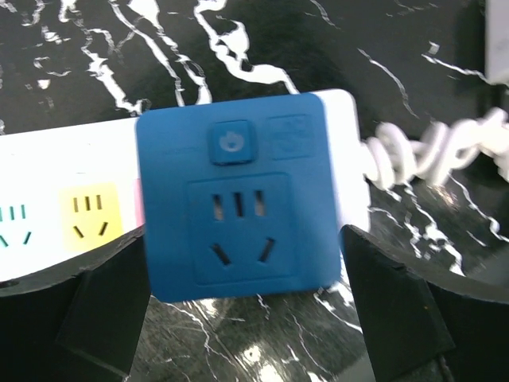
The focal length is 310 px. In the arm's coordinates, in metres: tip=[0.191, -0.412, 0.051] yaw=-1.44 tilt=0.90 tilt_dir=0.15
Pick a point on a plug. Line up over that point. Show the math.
Plug: at (239, 195)
Going straight down, the gripper lands at: (251, 234)
Offset right in the image ~ -0.003 m
Offset up in the image ~ 0.018 m
Image right, in the arm's axes = (cos(yaw), sin(yaw)) = (cos(-1.44), sin(-1.44)) = (0.130, -0.991)
Image up, in the arm's axes = (-sin(yaw), cos(yaw)) = (0.991, 0.130)
Move = offset right * image right + offset up * image up = -0.003 * (0.130, -0.991) + 0.018 * (0.991, 0.130) = (0.017, 0.005) m
Target = tip + move = (0.191, -0.412) + (0.017, 0.005) = (0.208, -0.407) m
Length of the move = sqrt(0.017**2 + 0.005**2) = 0.018 m
Lined up to begin with (within 0.02 m)? 0.018 < 0.02, so yes
